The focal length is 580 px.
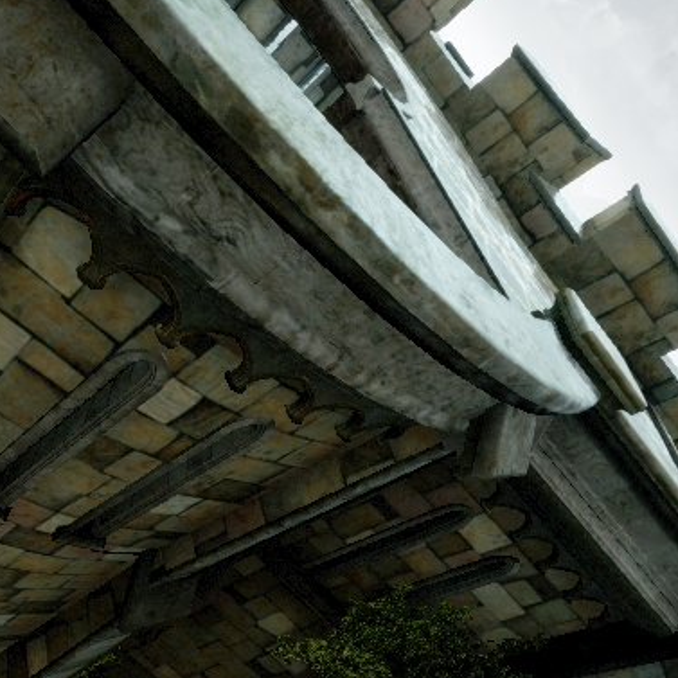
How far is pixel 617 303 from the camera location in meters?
9.35

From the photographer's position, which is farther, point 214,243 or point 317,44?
point 317,44

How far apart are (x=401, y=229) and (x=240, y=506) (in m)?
3.60

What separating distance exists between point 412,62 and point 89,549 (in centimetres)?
942

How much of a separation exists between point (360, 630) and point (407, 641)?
2.09 ft

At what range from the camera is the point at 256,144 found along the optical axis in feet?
7.79

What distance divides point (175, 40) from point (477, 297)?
2.26 metres

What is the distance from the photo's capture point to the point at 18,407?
3865 mm

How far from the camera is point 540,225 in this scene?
8998 millimetres

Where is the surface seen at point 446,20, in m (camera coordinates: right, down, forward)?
(1.77, -5.51, 10.65)

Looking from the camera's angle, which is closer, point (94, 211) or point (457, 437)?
point (94, 211)

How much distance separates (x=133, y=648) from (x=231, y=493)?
19.2 feet

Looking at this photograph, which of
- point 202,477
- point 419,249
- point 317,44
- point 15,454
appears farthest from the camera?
point 317,44

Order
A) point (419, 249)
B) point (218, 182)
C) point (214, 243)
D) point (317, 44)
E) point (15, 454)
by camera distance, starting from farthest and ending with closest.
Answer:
point (317, 44) > point (15, 454) > point (419, 249) > point (214, 243) > point (218, 182)

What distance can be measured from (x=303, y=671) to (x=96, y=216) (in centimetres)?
847

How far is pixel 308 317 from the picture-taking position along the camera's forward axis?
315 centimetres

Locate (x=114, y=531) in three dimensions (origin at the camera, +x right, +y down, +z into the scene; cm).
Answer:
(-216, 185, 519)

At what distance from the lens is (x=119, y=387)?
12.9 feet

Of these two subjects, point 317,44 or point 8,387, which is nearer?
point 8,387

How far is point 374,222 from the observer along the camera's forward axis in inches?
109

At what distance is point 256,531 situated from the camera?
5.43 metres

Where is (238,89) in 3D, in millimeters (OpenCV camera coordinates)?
(-408, -982, 2270)

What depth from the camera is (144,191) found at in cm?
262
